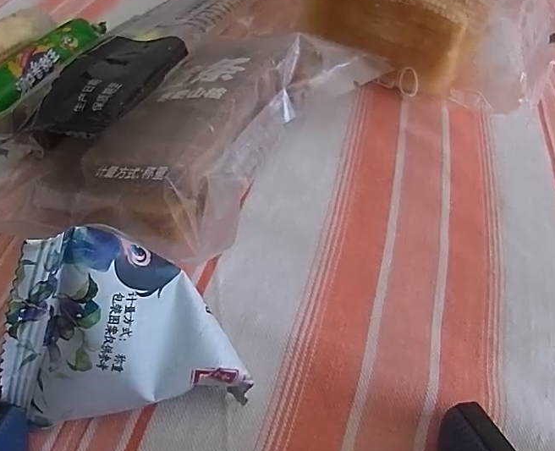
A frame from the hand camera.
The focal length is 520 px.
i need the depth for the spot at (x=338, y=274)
14 cm
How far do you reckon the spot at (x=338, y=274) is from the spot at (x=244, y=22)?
11 cm
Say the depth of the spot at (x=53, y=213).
14 cm
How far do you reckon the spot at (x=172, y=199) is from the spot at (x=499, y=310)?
9 cm
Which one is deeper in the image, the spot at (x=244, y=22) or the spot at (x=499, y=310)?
the spot at (x=244, y=22)
